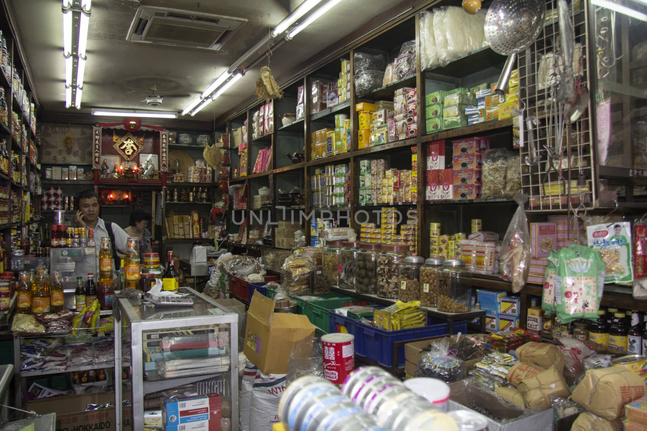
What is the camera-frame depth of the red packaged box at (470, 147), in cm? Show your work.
Edge pixels: (452, 147), (489, 144)
Actual size across the line of sight ~ 24.8 cm
Apparent size = sqrt((489 - 452)**2 + (147 - 144)**2) = 37 px
Focal length ~ 460 px
Depth = focal length * actual size / apparent size = 460 * 24.8 / 37 = 308.3 cm
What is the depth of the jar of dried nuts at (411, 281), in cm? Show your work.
Edge pixels: (412, 255), (407, 302)
Actual size across the line of sight ~ 31.4 cm
Apparent size = sqrt((412 - 407)**2 + (302 - 255)**2) = 47 px
Depth = focal length * actual size / apparent size = 460 * 31.4 / 47 = 307.3 cm
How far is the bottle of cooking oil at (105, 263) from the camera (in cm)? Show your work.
Edge pixels: (105, 237), (105, 283)
Actual size across the line of sight ~ 31.5 cm
Apparent size = 283 - 237 = 46 px
Depth = focal length * actual size / apparent size = 460 * 31.5 / 46 = 315.0 cm
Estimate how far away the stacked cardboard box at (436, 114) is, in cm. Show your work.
Edge pixels: (435, 91), (432, 132)
Actual size across the line of sight ~ 29.9 cm
Apparent size = sqrt((435 - 432)**2 + (132 - 91)**2) = 41 px
Depth = focal length * actual size / apparent size = 460 * 29.9 / 41 = 335.5 cm
